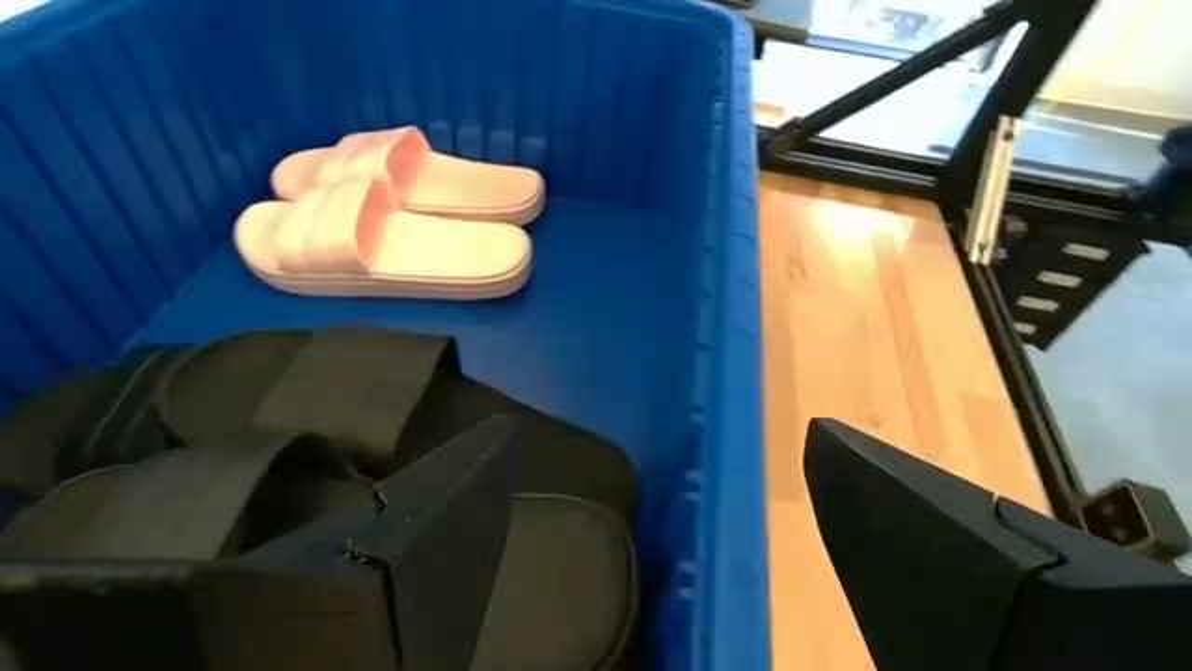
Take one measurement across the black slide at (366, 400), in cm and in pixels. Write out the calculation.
Physical size ≈ 25.2 cm
Edges: (171, 369), (596, 437)
Size in the image = √((596 - 171)² + (437 - 369)²) = 430 px
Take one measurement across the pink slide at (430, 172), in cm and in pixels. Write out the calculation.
Physical size ≈ 25.3 cm
Edges: (288, 157), (542, 184)
Size in the image = √((542 - 288)² + (184 - 157)²) = 255 px
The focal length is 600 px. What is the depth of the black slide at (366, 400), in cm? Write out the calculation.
Distance from the camera = focal length · physical size / size in the image = 600 · 25.2 / 430 = 35.2 cm
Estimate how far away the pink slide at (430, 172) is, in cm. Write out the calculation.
Distance from the camera = focal length · physical size / size in the image = 600 · 25.3 / 255 = 59.5 cm
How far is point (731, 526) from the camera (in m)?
0.19
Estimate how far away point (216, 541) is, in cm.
21.7
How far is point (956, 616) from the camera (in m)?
0.07
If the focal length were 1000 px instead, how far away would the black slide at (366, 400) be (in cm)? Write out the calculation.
Distance from the camera = focal length · physical size / size in the image = 1000 · 25.2 / 430 = 58.6 cm
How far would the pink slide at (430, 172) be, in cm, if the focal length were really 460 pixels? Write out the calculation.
Distance from the camera = focal length · physical size / size in the image = 460 · 25.3 / 255 = 45.6 cm
